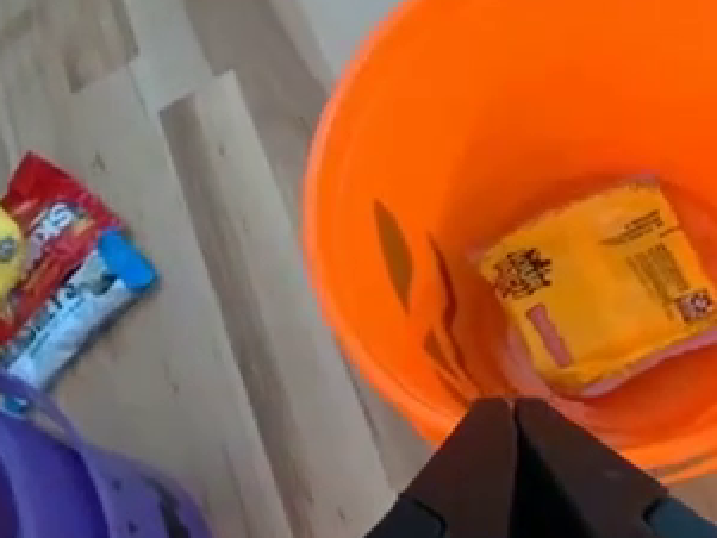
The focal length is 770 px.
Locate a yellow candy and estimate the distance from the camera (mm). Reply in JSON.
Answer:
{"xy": [606, 286], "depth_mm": 273}

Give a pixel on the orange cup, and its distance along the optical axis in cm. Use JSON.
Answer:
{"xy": [625, 179], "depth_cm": 29.1}

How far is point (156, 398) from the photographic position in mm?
346

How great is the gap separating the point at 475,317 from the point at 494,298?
0.034 feet

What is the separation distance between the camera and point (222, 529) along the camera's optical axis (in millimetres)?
315

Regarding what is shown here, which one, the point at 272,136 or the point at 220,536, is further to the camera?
the point at 272,136

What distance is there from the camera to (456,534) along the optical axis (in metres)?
0.065

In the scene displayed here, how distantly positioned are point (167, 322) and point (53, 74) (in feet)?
0.558

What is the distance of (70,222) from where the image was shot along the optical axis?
1.260 feet

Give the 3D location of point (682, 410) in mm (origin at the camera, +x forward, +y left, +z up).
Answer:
(258, -113, -50)

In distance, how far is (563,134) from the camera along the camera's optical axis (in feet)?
0.908

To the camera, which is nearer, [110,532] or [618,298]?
[110,532]

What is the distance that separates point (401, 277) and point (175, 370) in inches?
5.57

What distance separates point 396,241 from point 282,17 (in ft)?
0.619

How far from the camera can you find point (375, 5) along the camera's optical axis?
0.375 m

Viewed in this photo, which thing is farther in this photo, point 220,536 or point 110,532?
point 220,536

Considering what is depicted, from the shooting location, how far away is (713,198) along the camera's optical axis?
0.900 ft

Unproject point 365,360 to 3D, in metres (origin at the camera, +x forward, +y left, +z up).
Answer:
(0.190, -0.002, -0.023)

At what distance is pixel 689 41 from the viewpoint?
0.222m
